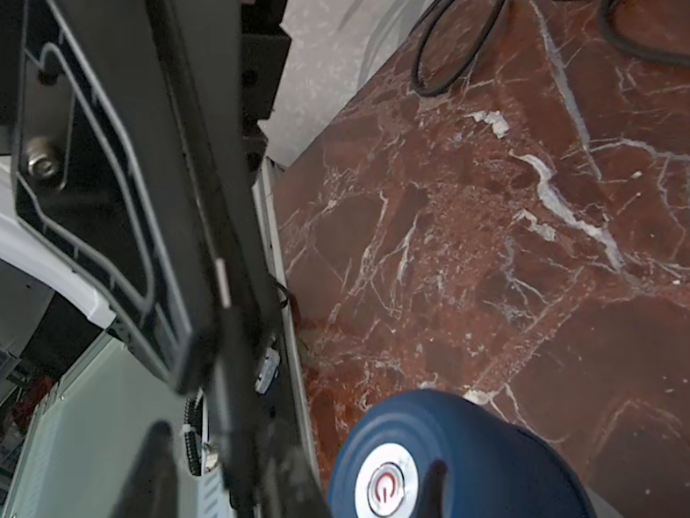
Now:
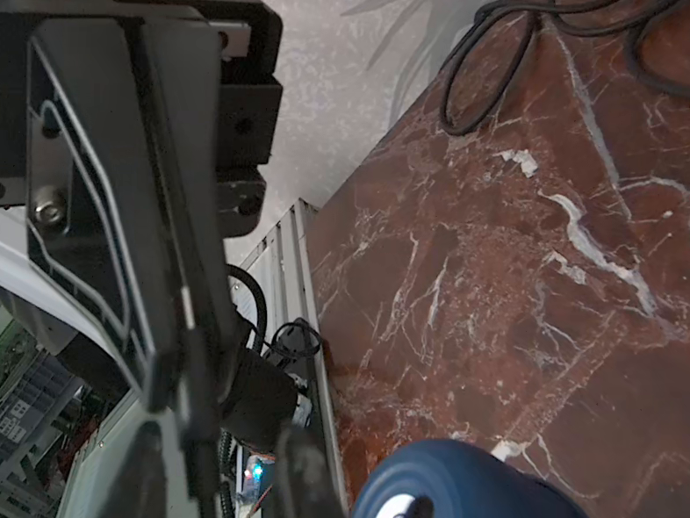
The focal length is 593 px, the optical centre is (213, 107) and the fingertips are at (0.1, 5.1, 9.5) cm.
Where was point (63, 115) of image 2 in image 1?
[70, 59]
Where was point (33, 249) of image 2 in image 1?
[23, 205]
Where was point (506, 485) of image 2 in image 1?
[492, 434]
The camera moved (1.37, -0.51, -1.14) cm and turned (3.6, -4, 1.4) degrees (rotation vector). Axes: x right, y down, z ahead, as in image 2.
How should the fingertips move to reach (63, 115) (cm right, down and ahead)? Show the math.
In image 1: (70, 59)
Lens distortion: small
Corrected for the turn = (70, 59) rotated by (-3.6, 4, -1.4) degrees = (113, 100)
Disparity in x = 113 − 63 = 50 px
Pixels from centre = 113 − 213 = -100 px
Depth = (focal length × move right − pixels from centre × move ahead) ÷ disparity = (593 × 1.37 − (-100) × (-1.14)) ÷ 50 = (812.41 − 114) ÷ 50 = 698.41 ÷ 50 = 14.0 cm
Right of the camera = (x − centre x) × depth ÷ focal length = (63 − 213) × 14.0 ÷ 593 = -3.5 cm
Down from the camera = (y − centre y) × depth ÷ focal length = (115 − 107) × 14.0 ÷ 593 = 0.2 cm
From the fingertips = (right, down, depth) − fingertips = (-3.5, 0.2, 14.0) − (0.1, 5.1, 9.5) = (-3.6, -4.9, 4.5) cm
Between the fingers? no
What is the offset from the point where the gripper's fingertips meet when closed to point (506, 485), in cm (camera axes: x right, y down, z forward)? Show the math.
In image 1: (492, 434)
Lens distortion: small
Corrected for the turn = (492, 434) rotated by (-3.6, 4, -1.4) degrees = (566, 490)
Disparity in x = 566 − 506 = 60 px
Pixels from centre = 566 − 213 = 353 px
Depth = (focal length × move right − pixels from centre × move ahead) ÷ disparity = (593 × 1.37 − 353 × (-1.14)) ÷ 60 = (812.41 − (-402.42)) ÷ 60 = 1214.83 ÷ 60 = 20.2 cm
Right of the camera ≈ 10.0 cm
Down from the camera ≈ 12.0 cm
From the fingertips = (right, down, depth) − fingertips = (10.0, 12.0, 20.2) − (0.1, 5.1, 9.5) = (9.9, 6.9, 10.7) cm
Between the fingers? no
